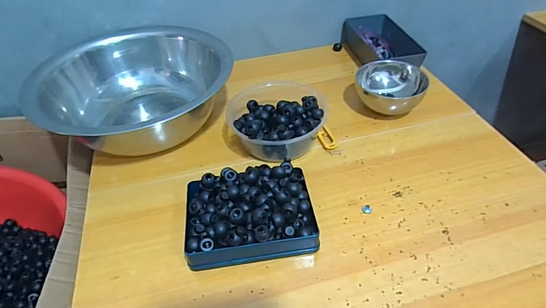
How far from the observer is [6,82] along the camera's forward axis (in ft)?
2.020

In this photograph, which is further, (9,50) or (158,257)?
(9,50)

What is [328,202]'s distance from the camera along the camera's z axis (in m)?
0.436

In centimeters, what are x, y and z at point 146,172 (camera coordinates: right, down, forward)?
(-18.3, 2.7, 50.0)

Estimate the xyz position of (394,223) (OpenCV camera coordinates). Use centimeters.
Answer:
(14.7, 8.4, 40.7)

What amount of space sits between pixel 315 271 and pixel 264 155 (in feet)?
0.606

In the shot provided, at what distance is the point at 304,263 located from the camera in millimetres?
374

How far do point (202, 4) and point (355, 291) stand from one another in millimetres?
538

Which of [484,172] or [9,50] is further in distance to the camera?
[9,50]

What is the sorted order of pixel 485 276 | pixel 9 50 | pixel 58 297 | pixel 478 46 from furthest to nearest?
pixel 478 46
pixel 9 50
pixel 58 297
pixel 485 276

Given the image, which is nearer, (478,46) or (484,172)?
(484,172)

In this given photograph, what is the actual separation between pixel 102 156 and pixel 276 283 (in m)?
0.337

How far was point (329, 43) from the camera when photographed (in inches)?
28.85

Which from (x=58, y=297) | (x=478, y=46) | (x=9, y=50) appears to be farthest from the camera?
(x=478, y=46)

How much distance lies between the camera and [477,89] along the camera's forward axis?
0.940 m

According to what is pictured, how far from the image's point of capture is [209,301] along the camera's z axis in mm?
349

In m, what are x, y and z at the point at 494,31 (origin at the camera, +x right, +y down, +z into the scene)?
(0.539, -0.294, 0.834)

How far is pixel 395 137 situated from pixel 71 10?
558 millimetres

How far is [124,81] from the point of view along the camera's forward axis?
569 millimetres

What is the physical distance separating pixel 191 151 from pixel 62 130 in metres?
0.167

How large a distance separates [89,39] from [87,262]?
39.9cm

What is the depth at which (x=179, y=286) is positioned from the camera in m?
0.363

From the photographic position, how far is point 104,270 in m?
0.382
